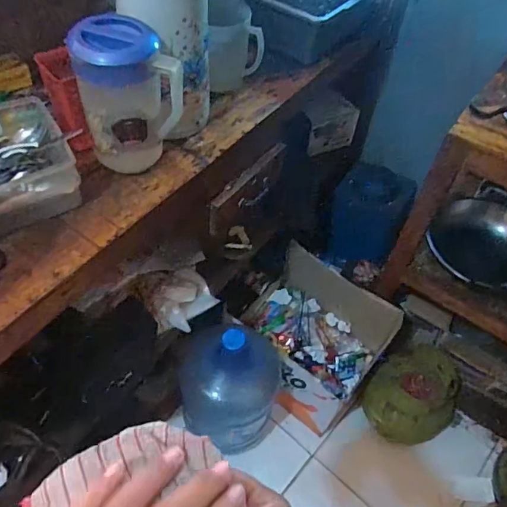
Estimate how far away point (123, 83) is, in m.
0.716
